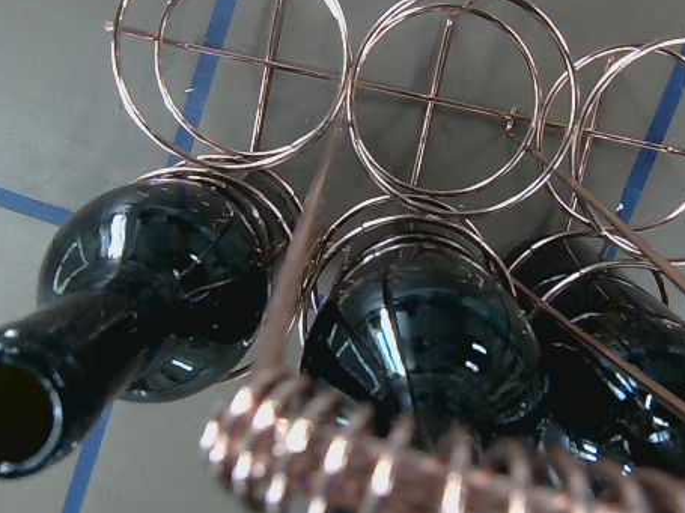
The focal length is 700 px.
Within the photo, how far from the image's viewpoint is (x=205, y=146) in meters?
0.37

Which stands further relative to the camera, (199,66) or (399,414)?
(199,66)

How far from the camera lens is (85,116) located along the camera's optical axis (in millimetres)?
371

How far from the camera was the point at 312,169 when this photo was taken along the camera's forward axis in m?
0.37

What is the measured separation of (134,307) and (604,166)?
27.7cm

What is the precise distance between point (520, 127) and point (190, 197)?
7.96 inches

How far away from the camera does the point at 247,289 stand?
0.22m

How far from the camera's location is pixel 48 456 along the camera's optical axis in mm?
134

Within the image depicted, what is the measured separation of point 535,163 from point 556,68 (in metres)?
0.05

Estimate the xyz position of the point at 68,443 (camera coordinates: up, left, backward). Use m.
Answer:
(-0.035, 0.051, -0.134)

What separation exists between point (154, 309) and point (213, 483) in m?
0.27

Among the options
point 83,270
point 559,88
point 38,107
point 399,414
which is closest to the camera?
point 399,414

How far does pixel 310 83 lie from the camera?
0.36 metres

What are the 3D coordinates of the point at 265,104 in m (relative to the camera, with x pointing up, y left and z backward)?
(0.080, 0.040, -0.364)

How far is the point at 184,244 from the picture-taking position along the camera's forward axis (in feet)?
0.69

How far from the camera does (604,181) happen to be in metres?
0.36

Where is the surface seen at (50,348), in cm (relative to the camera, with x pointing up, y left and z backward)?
(-1.7, 5.4, -13.3)

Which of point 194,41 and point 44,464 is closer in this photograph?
point 44,464

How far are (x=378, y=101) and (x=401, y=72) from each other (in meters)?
0.02

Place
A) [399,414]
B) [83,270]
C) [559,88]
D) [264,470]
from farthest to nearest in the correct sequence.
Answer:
1. [559,88]
2. [83,270]
3. [399,414]
4. [264,470]

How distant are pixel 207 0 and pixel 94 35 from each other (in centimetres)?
6.1

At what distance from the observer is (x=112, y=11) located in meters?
0.36

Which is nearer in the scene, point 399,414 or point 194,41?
point 399,414
